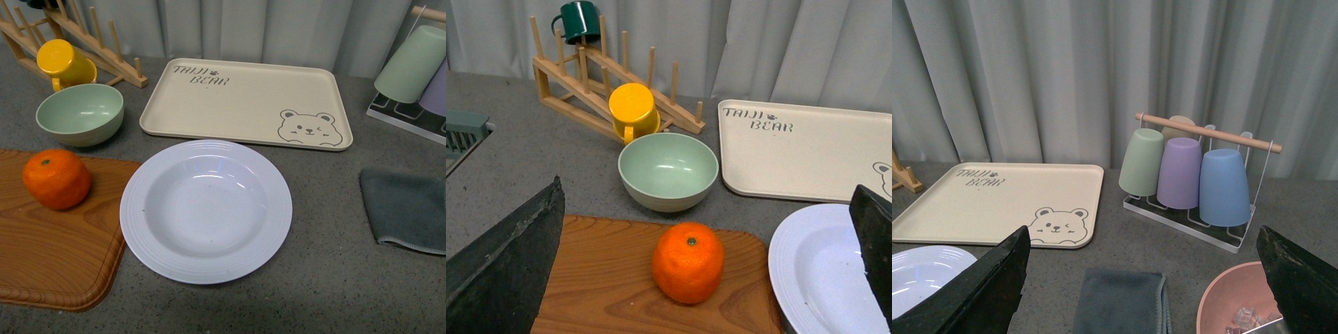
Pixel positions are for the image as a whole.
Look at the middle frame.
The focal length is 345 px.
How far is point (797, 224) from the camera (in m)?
0.428
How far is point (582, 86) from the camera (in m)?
0.618
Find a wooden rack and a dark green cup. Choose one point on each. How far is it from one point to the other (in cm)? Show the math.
Wooden rack: at (605, 79), depth ≈ 55.6 cm
Dark green cup: at (580, 19), depth ≈ 66.7 cm
Gap in the image plane ≈ 15.3 cm
Depth gap = 66.7 - 55.6 = 11.1 cm
Straight-line distance = √(gap in the image plane² + depth gap²) = √(15.3² + 11.1²) = 18.9 cm
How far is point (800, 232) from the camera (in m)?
0.420
